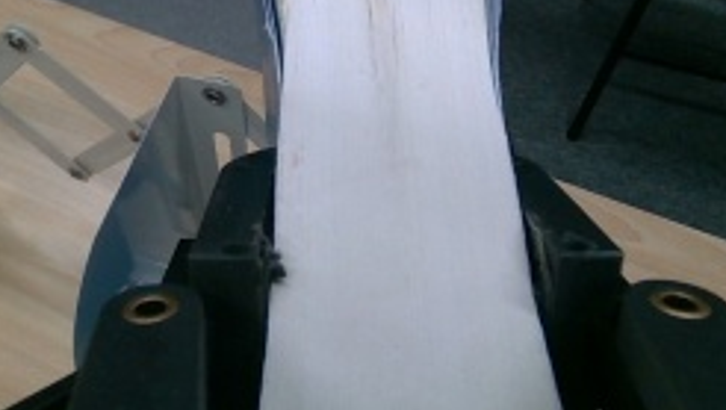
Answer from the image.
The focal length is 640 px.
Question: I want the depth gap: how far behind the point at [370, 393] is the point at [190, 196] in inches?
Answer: 7.9

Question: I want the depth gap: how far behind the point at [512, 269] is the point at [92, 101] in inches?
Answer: 6.9

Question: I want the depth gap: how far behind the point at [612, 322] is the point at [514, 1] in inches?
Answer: 54.1

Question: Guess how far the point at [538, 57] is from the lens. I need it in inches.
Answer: 53.9

